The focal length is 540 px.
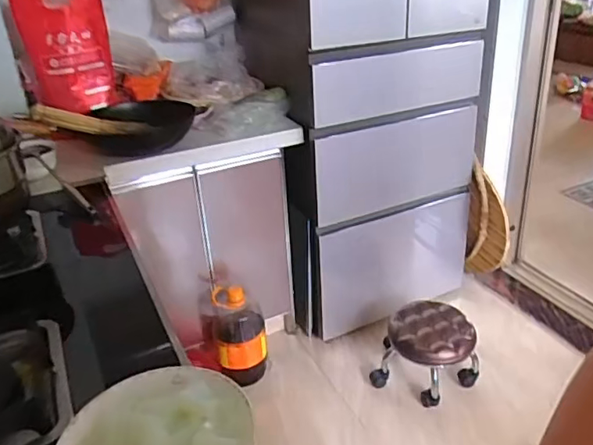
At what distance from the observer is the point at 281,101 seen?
5.306 ft

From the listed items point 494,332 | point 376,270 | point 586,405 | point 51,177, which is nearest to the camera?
point 586,405

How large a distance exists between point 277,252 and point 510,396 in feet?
2.887

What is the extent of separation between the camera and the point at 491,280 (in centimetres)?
213.7

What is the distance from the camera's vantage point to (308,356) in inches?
73.50

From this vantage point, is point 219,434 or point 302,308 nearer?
point 219,434

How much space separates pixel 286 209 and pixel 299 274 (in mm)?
282

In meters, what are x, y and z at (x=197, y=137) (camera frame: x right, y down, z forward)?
(-0.292, -0.255, 1.601)

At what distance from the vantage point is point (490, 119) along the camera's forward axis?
1.891 metres

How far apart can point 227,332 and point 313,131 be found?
2.448 ft

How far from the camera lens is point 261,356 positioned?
1.744 meters

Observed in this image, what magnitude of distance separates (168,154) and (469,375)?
3.828 feet

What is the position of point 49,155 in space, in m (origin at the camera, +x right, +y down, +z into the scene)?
(-0.616, -0.170, 1.384)

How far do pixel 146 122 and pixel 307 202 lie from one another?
579 millimetres

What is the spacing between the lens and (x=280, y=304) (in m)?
1.943

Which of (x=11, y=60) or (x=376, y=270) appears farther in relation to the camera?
(x=376, y=270)

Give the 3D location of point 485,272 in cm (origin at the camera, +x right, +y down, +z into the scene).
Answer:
(75.9, 19.8, 212.0)

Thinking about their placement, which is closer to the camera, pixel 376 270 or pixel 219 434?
pixel 219 434

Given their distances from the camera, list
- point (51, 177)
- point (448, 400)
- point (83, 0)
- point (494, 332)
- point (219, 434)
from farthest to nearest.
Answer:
point (494, 332), point (448, 400), point (83, 0), point (51, 177), point (219, 434)

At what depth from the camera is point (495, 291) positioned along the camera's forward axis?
2098 mm

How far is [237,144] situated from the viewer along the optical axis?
5.192ft

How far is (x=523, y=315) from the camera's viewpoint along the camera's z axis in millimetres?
1962

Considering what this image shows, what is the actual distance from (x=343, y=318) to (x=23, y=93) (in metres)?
1.333
